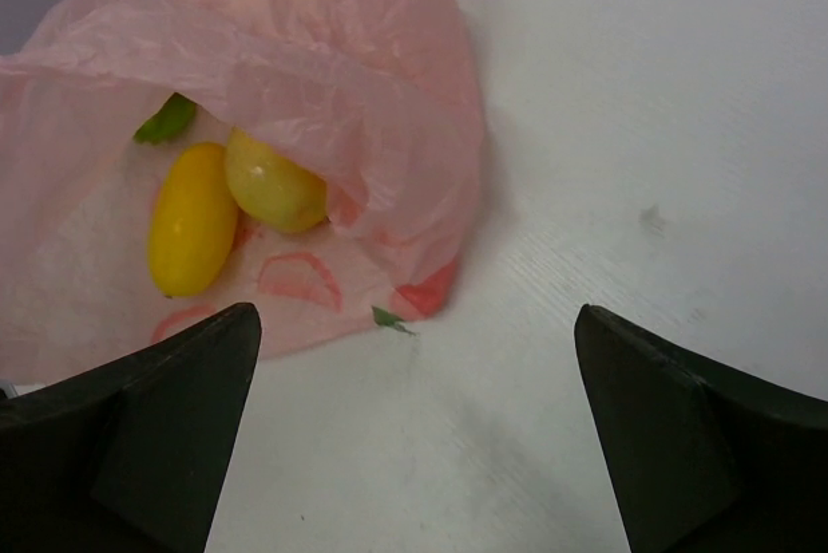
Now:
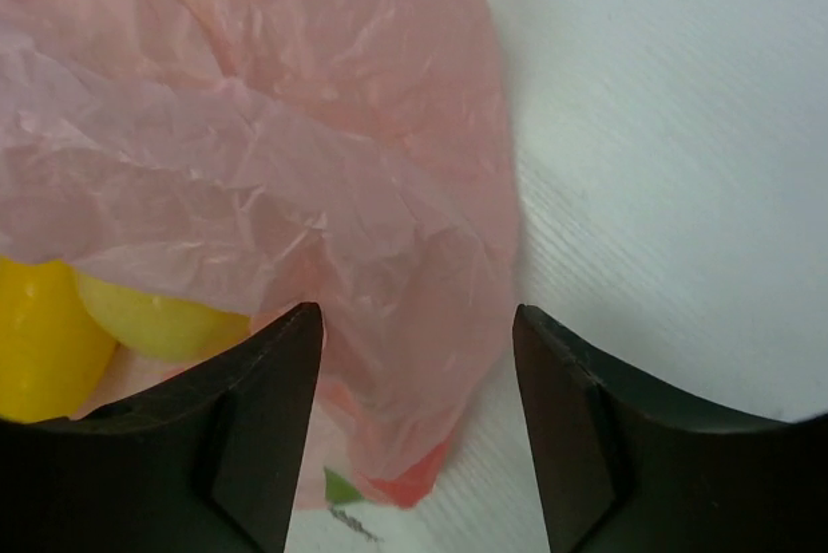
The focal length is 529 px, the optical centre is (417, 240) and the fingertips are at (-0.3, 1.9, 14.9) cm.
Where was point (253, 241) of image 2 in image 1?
[331, 115]
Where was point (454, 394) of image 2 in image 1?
[452, 224]
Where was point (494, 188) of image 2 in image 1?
[467, 109]
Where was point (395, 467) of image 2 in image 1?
[419, 275]
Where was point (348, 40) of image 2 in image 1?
[381, 18]
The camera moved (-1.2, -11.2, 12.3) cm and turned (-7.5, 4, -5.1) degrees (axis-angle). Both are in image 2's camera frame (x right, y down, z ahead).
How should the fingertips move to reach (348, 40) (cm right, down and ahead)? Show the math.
In image 1: (381, 18)
Lens distortion: small
Corrected for the turn = (381, 18) rotated by (7.5, -4, 5.1) degrees = (365, -75)
Parallax in y = -75 − 40 = -115 px
Pixels from centre = -75 − 240 = -315 px
Depth = (focal length × move down − pixels from centre × move ahead) / parallax = (529 × (-11.2) − (-315) × 12.3) / (-115) = (-5924.8 − (-3874.5)) / (-115) = -2050.3 / (-115) = 17.8 cm
Right of the camera = (x − centre x) × depth / focal length = (348 − 417) × 17.8 / 529 = -2.3 cm
Down from the camera = (y − centre y) × depth / focal length = (40 − 240) × 17.8 / 529 = -6.7 cm
From the fingertips = (right, down, depth) − fingertips = (-2.3, -6.7, 17.8) − (-0.3, 1.9, 14.9) = (-2.0, -8.6, 2.9) cm
Between the fingers? no
